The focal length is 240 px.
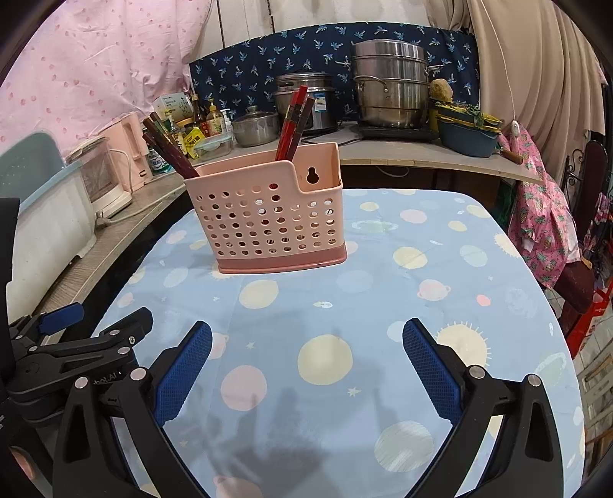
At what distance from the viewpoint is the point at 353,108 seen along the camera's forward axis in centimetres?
99.0

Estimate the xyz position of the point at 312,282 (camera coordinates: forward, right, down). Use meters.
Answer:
(0.296, 0.005, 0.031)

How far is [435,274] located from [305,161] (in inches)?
8.66

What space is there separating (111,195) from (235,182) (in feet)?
1.665

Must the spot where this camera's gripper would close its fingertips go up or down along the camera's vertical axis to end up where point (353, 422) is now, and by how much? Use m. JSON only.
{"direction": "down", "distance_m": 0.102}

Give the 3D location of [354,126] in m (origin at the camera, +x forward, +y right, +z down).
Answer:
(0.953, 0.210, -0.599)

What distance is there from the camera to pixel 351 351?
21.5cm

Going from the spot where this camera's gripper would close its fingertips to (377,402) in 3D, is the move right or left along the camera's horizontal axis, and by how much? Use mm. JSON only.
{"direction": "right", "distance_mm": 59}

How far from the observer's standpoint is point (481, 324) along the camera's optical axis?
0.204m

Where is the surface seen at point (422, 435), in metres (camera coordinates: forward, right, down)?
(0.138, 0.094, 0.148)

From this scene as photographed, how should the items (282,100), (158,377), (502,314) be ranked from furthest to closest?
1. (282,100)
2. (502,314)
3. (158,377)

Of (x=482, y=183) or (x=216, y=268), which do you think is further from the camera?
(x=482, y=183)

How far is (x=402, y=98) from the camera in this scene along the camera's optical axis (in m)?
0.595

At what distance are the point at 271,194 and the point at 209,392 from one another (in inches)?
8.65

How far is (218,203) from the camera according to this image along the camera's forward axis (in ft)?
0.861

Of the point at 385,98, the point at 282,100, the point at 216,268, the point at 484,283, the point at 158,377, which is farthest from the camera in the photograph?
the point at 282,100

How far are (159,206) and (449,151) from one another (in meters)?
0.834

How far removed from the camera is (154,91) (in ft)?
2.383

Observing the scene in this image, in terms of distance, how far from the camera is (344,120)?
1.040 metres

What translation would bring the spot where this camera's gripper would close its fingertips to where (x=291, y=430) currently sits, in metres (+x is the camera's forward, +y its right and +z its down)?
(0.033, -0.015, 0.110)

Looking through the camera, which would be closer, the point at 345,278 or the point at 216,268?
the point at 345,278

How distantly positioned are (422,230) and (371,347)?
8.80 inches

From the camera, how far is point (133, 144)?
515mm

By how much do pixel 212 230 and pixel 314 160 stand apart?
0.522 ft

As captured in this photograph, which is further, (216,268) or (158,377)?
(216,268)

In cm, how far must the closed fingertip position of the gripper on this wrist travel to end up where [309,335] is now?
11.7

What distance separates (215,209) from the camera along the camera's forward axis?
0.268 meters
